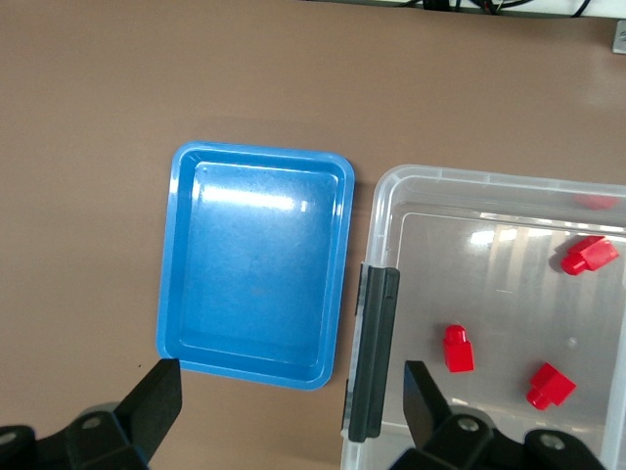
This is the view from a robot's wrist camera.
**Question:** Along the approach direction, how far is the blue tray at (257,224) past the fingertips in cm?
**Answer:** Looks like 40.3 centimeters.

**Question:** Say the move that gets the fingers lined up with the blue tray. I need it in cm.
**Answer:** Just 7.7 centimeters left and 4.9 centimeters up.

